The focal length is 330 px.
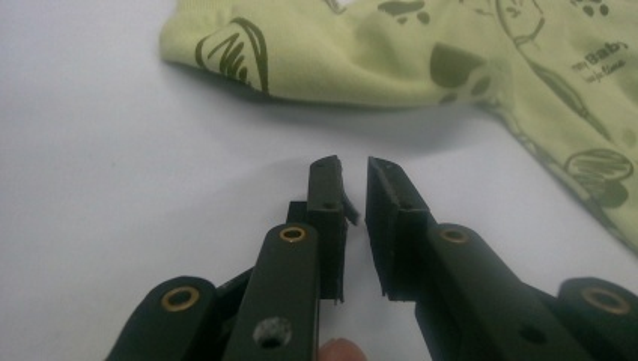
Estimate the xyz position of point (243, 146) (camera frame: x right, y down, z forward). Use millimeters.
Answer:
(-27, -12, 117)

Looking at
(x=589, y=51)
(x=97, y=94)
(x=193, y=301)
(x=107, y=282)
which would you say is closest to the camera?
(x=193, y=301)

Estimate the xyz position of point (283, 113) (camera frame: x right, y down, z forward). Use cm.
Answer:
(-1.4, -2.6, 12.8)

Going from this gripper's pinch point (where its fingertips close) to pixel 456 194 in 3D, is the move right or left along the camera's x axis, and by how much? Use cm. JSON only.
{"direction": "right", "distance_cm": 4.4}

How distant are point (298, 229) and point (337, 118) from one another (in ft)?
0.218

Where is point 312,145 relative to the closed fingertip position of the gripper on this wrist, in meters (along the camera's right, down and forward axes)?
(-0.012, -0.015, 0.013)

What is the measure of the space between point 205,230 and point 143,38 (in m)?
0.086

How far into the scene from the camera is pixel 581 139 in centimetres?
14.7

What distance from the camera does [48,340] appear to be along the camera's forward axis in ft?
0.261

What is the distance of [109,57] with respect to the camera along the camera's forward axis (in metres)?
0.122

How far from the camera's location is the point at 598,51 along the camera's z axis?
0.187 metres

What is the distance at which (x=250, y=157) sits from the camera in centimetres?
11.6

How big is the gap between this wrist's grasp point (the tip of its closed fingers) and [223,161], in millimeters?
44

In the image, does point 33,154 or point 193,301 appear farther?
point 33,154

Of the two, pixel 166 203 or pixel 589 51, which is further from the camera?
pixel 589 51

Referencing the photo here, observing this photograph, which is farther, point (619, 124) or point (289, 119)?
point (619, 124)

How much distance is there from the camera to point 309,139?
12.5cm

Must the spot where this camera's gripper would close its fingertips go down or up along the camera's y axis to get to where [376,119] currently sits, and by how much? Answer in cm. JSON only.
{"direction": "up", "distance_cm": 2.6}

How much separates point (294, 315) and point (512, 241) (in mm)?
106

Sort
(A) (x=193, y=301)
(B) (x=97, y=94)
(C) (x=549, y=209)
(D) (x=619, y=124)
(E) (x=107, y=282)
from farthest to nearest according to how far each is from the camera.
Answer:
(D) (x=619, y=124)
(C) (x=549, y=209)
(B) (x=97, y=94)
(E) (x=107, y=282)
(A) (x=193, y=301)

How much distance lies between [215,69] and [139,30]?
4.3cm

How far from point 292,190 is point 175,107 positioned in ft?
0.173

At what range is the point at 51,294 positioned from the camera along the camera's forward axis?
84 mm

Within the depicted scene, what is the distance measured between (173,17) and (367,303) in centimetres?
12.9

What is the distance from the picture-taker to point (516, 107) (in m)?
0.155

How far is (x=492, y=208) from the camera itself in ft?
0.422

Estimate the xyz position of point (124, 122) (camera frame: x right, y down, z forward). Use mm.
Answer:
(-67, -20, 111)
